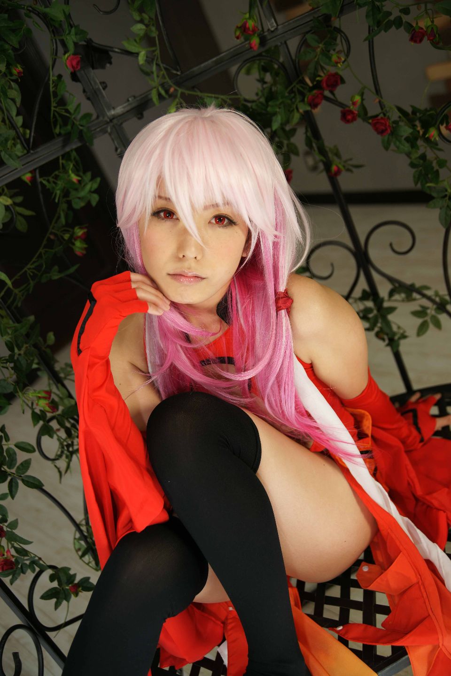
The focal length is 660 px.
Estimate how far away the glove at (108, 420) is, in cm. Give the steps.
Edges: (100, 281), (129, 533)
Physical span ≈ 31.4 cm
Apparent span = sqrt((129 - 100)^2 + (533 - 281)^2) = 254 px
Depth = focal length * physical span / apparent span = 660 * 31.4 / 254 = 81.6 cm
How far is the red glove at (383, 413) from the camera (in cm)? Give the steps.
Edges: (343, 401), (434, 433)
Physical span ≈ 15.1 cm
Apparent span = sqrt((434 - 343)^2 + (433 - 401)^2) = 96 px
Depth = focal length * physical span / apparent span = 660 * 15.1 / 96 = 103.8 cm
